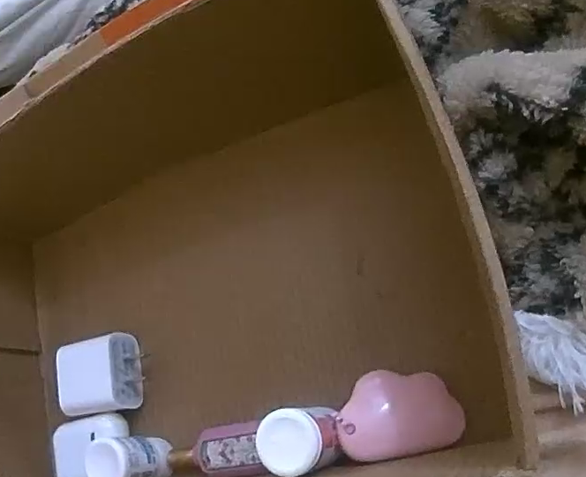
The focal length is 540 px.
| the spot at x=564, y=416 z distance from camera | 19.1 centimeters |
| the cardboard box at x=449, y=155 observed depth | 14.7 centimeters |
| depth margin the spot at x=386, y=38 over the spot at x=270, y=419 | 3.2 centimeters |
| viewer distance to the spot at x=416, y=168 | 25.5 centimeters |
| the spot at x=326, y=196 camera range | 27.0 centimeters |
